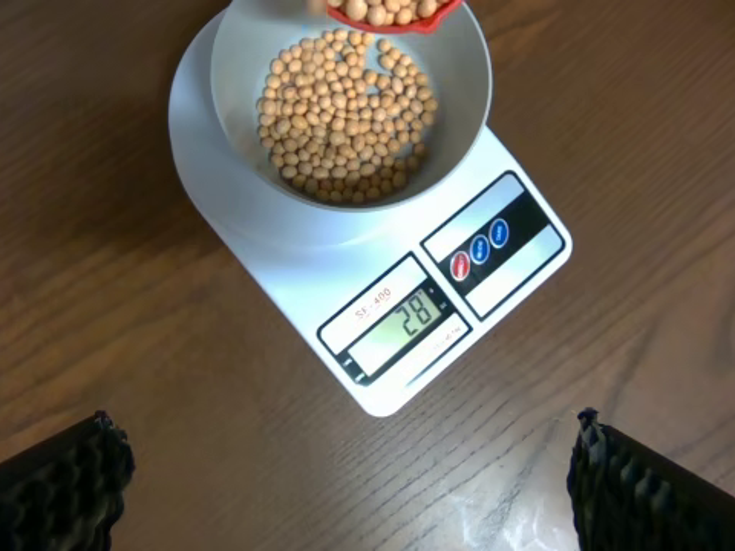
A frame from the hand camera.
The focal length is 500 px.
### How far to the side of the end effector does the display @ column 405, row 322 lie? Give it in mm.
right: 27 mm

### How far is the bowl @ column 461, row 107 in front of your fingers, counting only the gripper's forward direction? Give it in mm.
about 171 mm

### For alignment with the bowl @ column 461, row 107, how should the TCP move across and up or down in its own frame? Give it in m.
right: 0.050 m, then up: 0.041 m

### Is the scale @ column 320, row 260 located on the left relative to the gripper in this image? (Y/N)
Y

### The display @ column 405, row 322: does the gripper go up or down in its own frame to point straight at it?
down

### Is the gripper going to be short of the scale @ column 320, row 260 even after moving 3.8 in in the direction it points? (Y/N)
Y

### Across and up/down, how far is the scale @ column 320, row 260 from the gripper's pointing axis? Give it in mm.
left: 17 mm, then down: 33 mm

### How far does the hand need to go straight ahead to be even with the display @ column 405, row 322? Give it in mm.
about 157 mm

